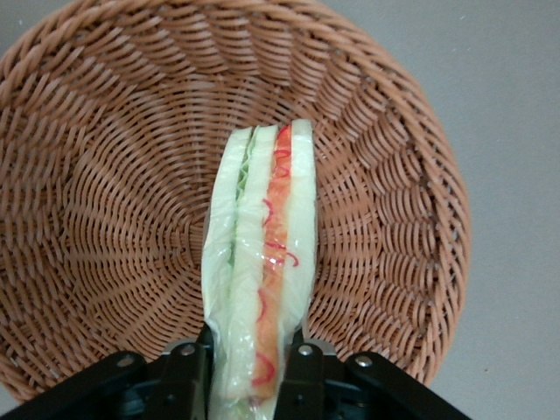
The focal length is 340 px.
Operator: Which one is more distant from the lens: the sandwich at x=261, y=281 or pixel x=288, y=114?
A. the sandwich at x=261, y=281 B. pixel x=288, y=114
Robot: B
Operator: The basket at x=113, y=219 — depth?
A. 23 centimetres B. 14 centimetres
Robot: A
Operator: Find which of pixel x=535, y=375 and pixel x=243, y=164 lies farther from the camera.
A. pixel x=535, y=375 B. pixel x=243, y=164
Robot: A
